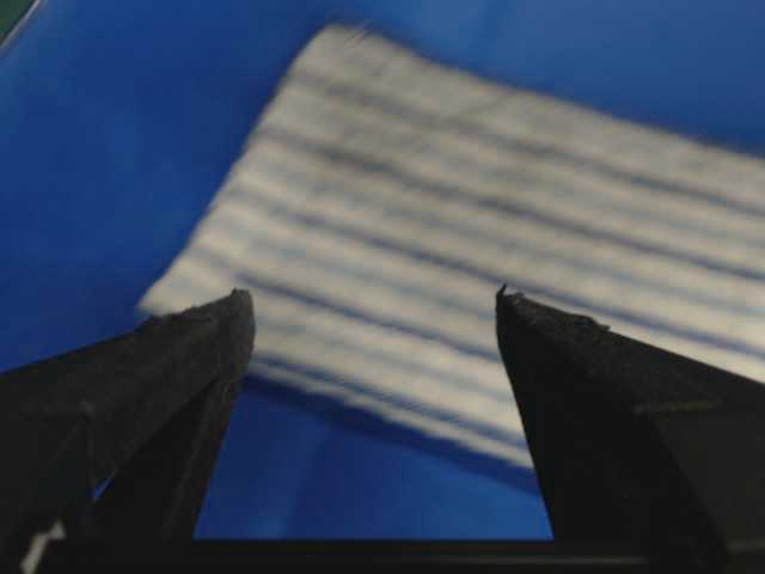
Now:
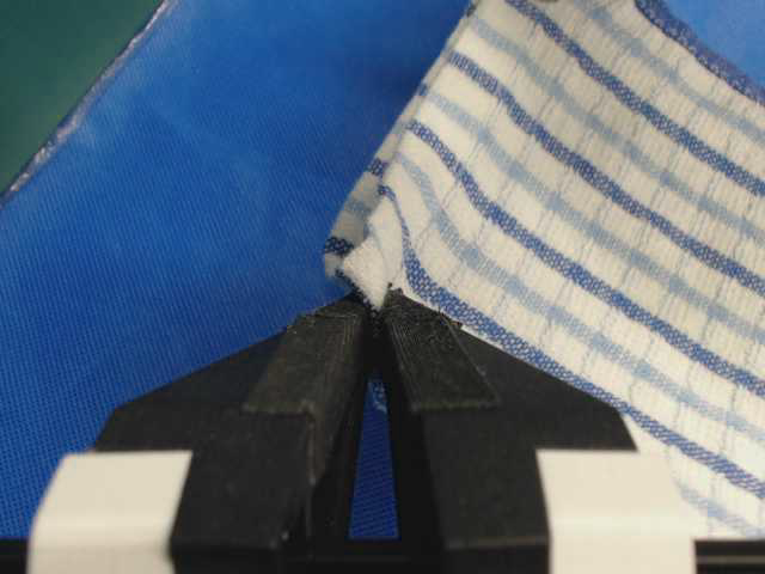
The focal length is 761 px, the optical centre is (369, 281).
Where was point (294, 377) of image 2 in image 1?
on the gripper
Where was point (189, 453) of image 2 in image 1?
on the gripper
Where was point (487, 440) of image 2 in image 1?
on the gripper
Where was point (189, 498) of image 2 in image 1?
on the gripper
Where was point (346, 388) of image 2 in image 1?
on the gripper
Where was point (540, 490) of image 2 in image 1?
on the gripper
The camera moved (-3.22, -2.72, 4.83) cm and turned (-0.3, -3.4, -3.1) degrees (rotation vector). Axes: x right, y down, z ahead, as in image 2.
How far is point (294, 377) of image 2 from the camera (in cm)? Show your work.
In image 1: it moves with the camera, so can't triangulate
Estimated depth: about 10.6 cm
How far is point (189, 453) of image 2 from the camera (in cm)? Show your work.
In image 1: it moves with the camera, so can't triangulate
Estimated depth: about 8.0 cm
